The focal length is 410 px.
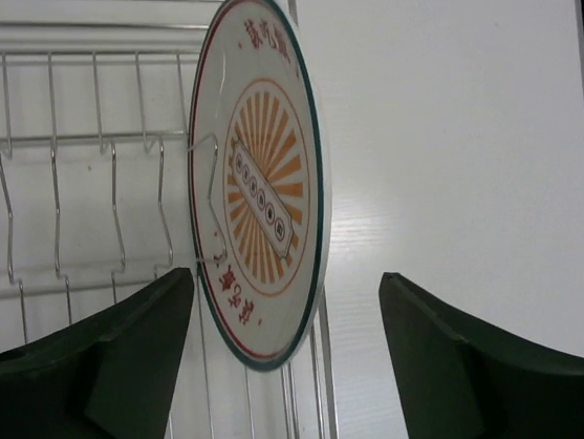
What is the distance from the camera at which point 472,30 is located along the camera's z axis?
1.322 feet

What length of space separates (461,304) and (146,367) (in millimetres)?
344

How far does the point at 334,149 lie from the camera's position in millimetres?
364

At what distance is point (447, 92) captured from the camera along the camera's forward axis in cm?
39.2

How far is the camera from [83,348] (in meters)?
0.079

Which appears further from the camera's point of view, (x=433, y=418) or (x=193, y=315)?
(x=193, y=315)

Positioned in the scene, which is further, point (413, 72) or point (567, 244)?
point (567, 244)

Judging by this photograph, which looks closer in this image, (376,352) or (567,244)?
(376,352)

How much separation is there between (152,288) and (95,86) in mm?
259

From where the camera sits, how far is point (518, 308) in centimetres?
39.8

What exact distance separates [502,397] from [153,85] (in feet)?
1.092

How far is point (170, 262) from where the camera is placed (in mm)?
326

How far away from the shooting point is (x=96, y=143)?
32.1 cm

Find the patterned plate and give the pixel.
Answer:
(262, 207)

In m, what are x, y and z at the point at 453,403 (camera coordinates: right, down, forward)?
(0.034, 0.039, 0.086)

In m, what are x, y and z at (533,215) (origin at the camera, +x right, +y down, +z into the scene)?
(0.240, -0.004, 0.408)

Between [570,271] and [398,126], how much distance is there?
0.233 meters

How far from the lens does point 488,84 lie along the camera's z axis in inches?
15.89
